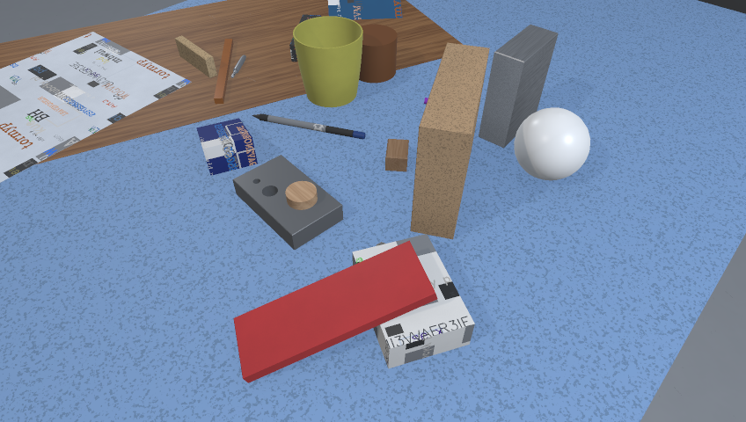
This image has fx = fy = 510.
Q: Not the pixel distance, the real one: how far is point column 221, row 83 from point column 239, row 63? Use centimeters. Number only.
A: 4.9
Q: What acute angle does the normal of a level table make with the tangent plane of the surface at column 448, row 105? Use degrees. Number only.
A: 90
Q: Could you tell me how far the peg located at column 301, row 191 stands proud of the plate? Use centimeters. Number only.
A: 0.9
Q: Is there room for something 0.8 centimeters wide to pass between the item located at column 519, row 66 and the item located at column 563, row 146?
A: yes
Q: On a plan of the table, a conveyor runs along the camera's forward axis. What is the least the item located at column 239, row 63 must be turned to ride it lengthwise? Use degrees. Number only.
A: 7
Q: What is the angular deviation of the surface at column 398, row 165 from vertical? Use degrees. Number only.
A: 0
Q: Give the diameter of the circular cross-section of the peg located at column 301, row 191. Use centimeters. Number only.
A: 2.6
